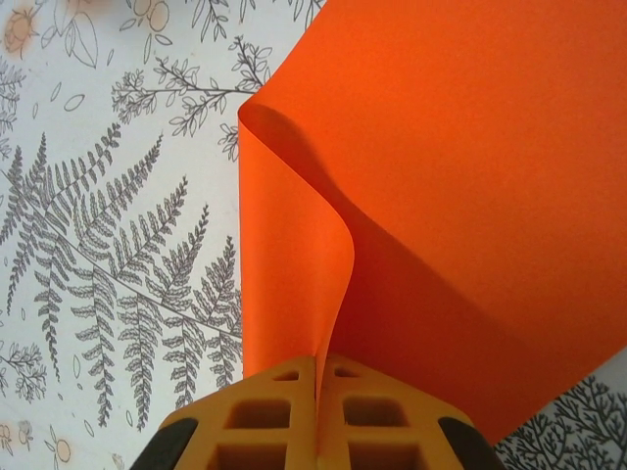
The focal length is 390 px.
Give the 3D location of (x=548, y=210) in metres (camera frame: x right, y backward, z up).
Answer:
(0.044, -0.072, 0.005)

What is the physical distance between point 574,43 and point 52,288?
180 millimetres

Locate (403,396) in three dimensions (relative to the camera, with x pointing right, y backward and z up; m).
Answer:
(0.016, -0.071, -0.030)

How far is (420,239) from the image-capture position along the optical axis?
83 mm

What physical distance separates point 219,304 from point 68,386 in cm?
8.3

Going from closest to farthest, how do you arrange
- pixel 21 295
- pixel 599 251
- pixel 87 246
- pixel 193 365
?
pixel 599 251, pixel 193 365, pixel 87 246, pixel 21 295

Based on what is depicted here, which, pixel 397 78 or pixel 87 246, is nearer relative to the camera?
pixel 397 78

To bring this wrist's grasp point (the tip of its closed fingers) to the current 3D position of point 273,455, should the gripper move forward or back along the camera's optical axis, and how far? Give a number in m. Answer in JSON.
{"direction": "back", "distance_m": 0.034}

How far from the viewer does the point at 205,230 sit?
11.5 centimetres

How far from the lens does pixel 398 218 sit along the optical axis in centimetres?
8.5

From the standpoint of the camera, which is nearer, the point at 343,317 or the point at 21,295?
the point at 343,317

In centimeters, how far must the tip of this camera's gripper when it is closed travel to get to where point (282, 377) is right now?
1.6

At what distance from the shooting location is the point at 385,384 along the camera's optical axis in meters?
0.076

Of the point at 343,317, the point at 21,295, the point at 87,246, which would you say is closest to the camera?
the point at 343,317

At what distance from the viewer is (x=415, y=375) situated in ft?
0.272

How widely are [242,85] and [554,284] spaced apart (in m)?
0.091

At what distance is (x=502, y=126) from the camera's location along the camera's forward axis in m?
0.076

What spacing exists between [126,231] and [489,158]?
4.47 inches

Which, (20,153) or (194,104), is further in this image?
(20,153)

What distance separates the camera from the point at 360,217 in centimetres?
8.9

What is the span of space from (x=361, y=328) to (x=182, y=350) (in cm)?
6.1

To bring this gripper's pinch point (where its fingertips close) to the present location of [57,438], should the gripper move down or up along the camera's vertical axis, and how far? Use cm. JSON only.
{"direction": "down", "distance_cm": 4.4}

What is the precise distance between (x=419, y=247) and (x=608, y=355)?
39mm

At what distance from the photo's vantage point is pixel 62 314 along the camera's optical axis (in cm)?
14.7

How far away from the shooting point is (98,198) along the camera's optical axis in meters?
0.138

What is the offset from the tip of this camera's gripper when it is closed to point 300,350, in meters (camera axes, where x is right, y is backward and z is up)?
(-0.004, -0.001, 0.006)

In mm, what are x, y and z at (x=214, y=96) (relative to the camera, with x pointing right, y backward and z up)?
(-30, -114, 41)
